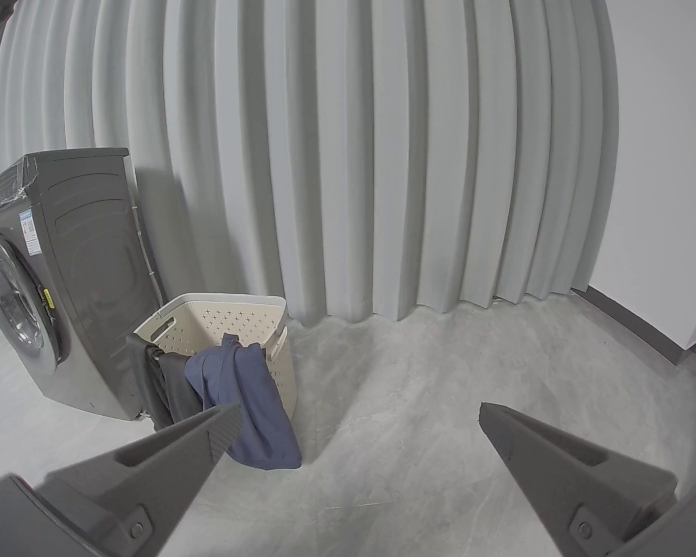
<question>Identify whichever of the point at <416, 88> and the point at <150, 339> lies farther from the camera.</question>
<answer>The point at <416, 88> is further away.</answer>
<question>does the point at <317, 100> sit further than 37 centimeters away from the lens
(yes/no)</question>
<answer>Yes.</answer>
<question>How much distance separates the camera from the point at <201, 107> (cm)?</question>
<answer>It's 75.0 centimeters away.</answer>
